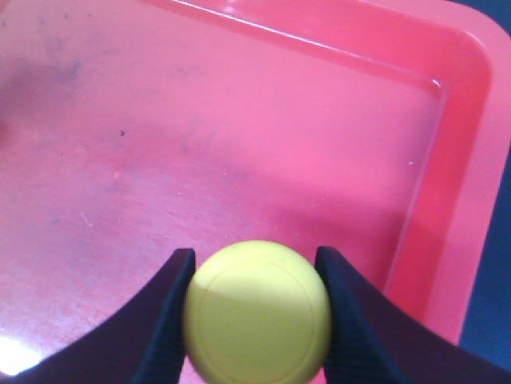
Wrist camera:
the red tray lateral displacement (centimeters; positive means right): 3
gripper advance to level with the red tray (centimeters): 11
